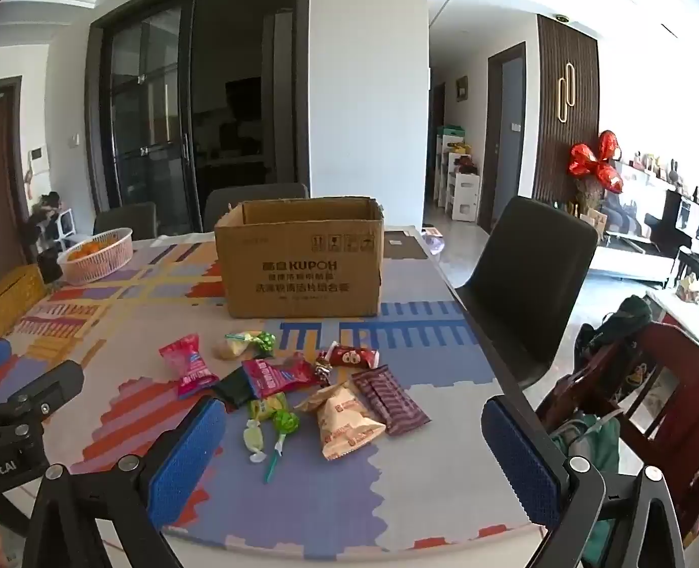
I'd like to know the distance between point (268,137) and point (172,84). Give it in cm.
73.2cm
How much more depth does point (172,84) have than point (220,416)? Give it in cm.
125.4cm
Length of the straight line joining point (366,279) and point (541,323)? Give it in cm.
51.7cm
